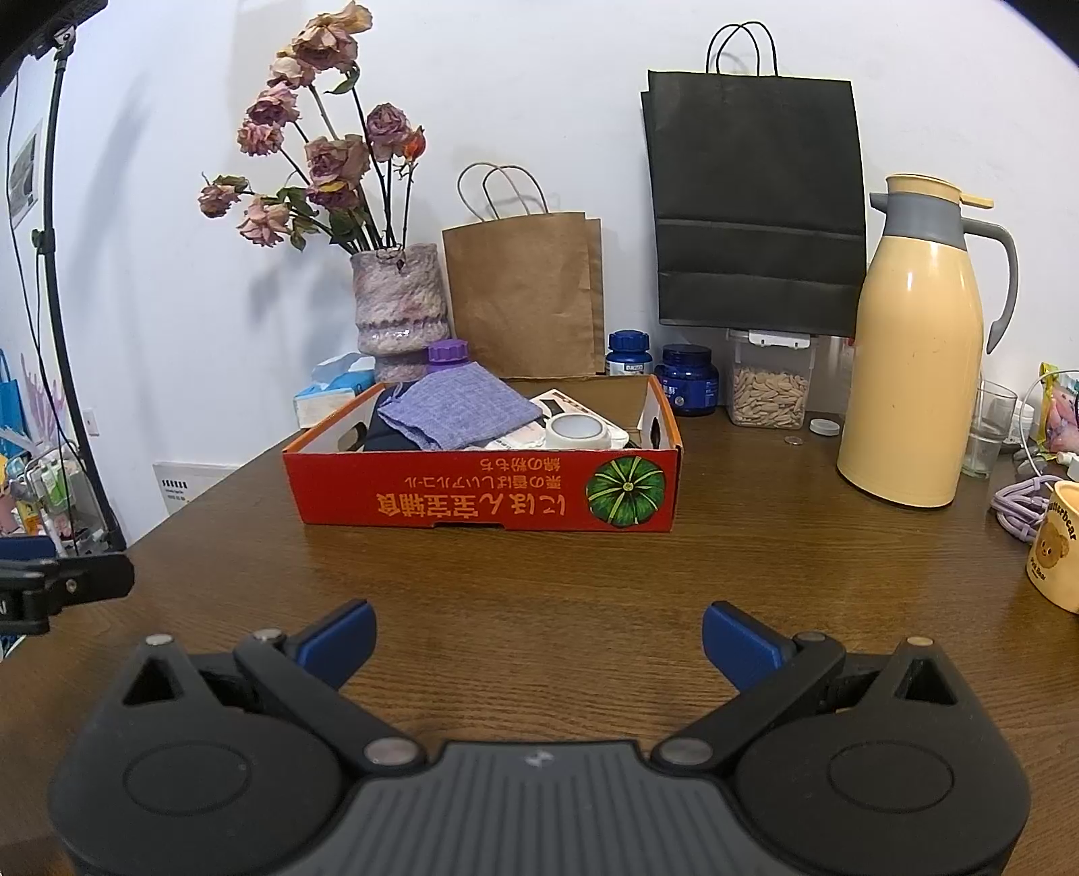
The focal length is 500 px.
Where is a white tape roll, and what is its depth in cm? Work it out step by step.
Position in the image: (567, 430)
Edges: (545, 430), (608, 430)
Span in the image = 608 - 545 = 63 px
True span: about 5.6 cm
Depth = focal length * true span / span in the image = 500 * 5.6 / 63 = 44.4 cm
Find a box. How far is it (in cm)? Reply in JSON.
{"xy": [384, 488], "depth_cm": 38.8}
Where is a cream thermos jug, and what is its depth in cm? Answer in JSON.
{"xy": [919, 329], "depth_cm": 32.7}
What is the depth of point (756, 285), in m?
0.500
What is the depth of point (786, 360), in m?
0.539
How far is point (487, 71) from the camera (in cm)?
53.4
